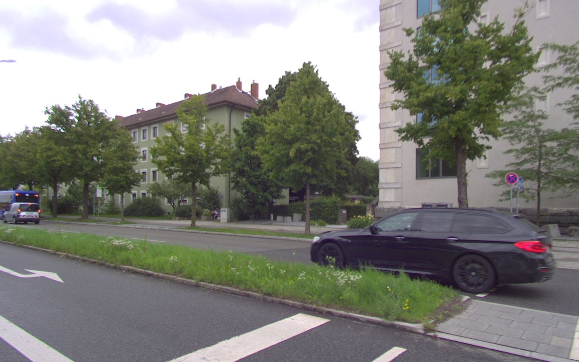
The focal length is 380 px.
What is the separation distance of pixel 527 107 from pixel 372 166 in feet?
115

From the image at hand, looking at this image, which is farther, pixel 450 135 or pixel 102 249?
pixel 450 135

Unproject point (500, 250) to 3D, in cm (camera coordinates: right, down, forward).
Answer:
(345, 111, 621)

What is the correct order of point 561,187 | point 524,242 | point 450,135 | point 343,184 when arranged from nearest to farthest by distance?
point 524,242 → point 450,135 → point 561,187 → point 343,184

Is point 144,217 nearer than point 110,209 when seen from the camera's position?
Yes

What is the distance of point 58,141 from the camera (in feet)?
125

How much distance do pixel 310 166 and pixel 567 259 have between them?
14.8m

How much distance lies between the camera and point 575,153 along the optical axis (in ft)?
69.9

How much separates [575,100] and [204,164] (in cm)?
2200

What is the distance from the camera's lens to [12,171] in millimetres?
45375

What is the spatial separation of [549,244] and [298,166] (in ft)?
46.0

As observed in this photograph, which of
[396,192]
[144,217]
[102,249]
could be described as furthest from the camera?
[144,217]

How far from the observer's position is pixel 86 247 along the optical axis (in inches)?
407

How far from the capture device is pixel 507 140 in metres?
23.6

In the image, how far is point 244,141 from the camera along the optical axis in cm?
3144

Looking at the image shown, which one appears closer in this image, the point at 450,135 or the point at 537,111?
the point at 450,135

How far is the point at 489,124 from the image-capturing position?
50.9 ft

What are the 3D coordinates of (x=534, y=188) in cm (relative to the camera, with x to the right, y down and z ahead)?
(1440, 42, 2245)

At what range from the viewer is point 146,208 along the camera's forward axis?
150 feet

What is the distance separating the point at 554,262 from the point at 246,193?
84.6ft

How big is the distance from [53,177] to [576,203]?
4825 cm

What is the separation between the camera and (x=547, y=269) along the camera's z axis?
5.80 metres

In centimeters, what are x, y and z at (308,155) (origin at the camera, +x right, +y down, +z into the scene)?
(94, -121, 1868)
